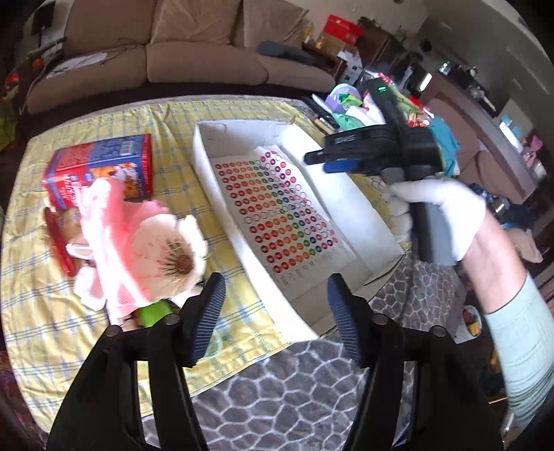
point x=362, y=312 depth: 8.3 centimeters.
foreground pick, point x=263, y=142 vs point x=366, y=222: Point x=366, y=222.
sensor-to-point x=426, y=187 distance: 16.5 centimeters.
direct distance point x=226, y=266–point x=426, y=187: 23.3 centimeters.
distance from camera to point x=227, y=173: 32.6 centimeters.
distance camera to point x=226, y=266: 24.5 centimeters.
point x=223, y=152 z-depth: 33.8 centimeters.
